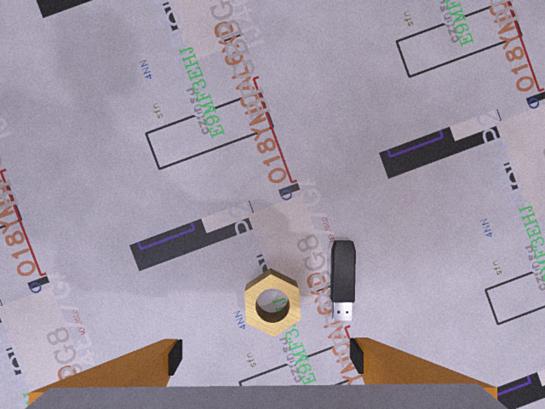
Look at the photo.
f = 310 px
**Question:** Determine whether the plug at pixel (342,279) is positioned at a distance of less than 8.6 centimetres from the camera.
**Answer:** no

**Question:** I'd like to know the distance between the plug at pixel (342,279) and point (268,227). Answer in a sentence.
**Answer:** I get 5.7 centimetres.

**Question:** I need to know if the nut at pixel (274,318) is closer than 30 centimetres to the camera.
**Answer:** yes

